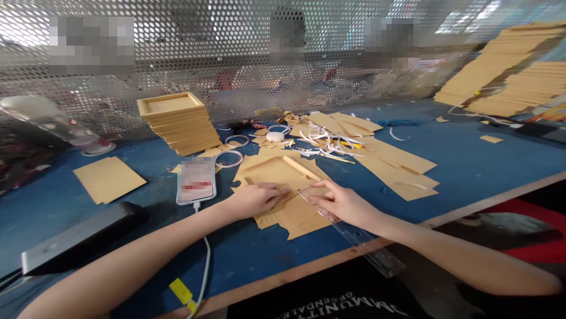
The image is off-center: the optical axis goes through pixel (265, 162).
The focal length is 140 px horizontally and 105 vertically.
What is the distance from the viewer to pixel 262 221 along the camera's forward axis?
0.274 metres

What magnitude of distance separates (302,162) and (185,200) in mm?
320

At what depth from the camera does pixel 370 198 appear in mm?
314

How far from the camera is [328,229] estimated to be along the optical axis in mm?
259

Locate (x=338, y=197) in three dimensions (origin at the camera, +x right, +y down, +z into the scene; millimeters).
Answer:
(133, 84, 252)

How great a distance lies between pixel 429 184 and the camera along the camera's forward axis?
34.7cm

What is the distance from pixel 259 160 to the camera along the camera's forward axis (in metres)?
0.405

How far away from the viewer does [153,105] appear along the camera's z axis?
1.177ft

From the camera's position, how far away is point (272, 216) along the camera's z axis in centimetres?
28.1

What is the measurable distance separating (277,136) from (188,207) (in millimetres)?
375

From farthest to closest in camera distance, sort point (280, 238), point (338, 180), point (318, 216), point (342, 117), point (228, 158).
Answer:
point (342, 117) > point (228, 158) > point (338, 180) > point (318, 216) > point (280, 238)

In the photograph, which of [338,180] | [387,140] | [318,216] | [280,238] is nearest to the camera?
[280,238]

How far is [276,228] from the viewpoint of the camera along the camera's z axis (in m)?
0.265

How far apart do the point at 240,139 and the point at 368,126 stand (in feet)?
1.640

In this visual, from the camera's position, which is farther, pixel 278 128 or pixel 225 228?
pixel 278 128

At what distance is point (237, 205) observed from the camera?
0.246 m

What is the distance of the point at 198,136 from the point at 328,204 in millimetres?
398

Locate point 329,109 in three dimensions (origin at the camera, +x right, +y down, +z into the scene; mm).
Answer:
(320, -344, 692)

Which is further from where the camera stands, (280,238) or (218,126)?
(218,126)

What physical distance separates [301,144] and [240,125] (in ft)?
0.891

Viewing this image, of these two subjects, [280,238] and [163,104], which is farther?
[163,104]

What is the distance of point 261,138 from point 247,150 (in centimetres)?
8.8

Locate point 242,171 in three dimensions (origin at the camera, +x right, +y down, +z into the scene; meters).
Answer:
(-0.063, 0.034, 0.373)
